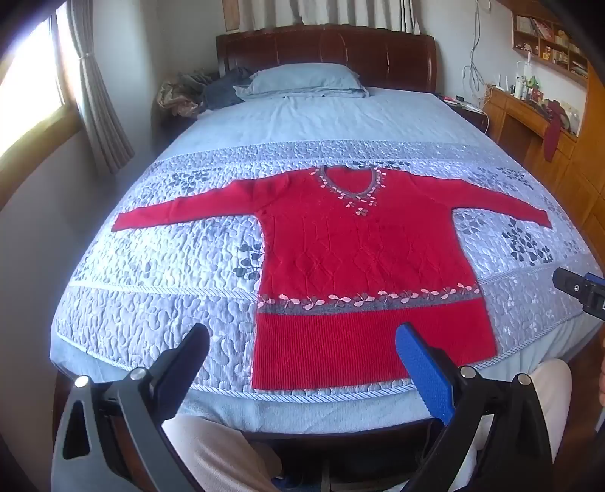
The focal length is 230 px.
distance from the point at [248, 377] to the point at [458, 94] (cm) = 264.1
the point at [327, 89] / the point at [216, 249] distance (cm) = 134.4
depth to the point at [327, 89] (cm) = 119.7
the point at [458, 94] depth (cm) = 144.5
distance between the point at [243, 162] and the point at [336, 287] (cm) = 55.3
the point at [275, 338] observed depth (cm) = 31.8
